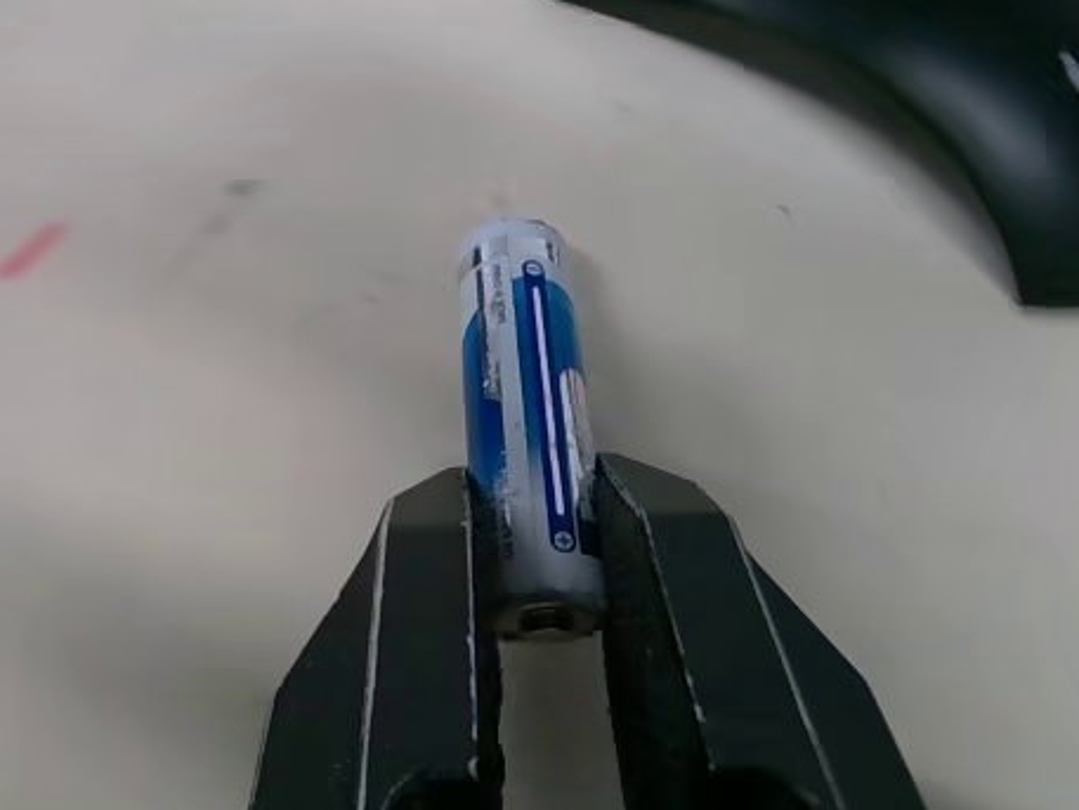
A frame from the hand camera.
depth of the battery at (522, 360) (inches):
4.1
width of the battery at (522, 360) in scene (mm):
13
